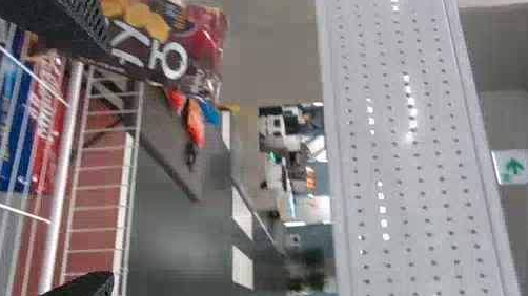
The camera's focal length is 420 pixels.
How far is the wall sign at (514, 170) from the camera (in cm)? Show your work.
Real span ~ 20.9 cm
Opposite edges: (513, 150), (516, 185)
Apparent span = sqrt((516 - 513)**2 + (185 - 150)**2) = 35 px
Distance from the camera = focal length * real span / apparent span = 420 * 20.9 / 35 = 250.8 cm
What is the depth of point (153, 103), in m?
1.369
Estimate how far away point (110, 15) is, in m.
0.505
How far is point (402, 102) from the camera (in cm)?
51.8
